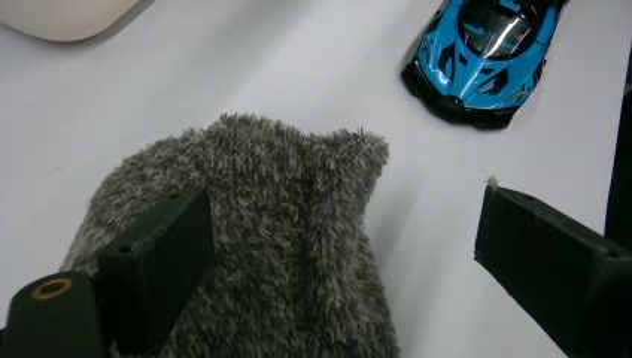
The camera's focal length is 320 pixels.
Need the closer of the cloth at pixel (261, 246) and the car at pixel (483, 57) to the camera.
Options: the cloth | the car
the cloth
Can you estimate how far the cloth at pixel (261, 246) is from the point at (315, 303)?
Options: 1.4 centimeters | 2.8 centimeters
2.8 centimeters
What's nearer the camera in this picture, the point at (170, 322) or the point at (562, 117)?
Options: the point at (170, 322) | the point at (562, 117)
the point at (170, 322)
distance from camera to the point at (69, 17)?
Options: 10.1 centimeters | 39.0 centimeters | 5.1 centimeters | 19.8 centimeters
19.8 centimeters
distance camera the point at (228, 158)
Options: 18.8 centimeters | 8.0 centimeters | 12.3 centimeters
12.3 centimeters
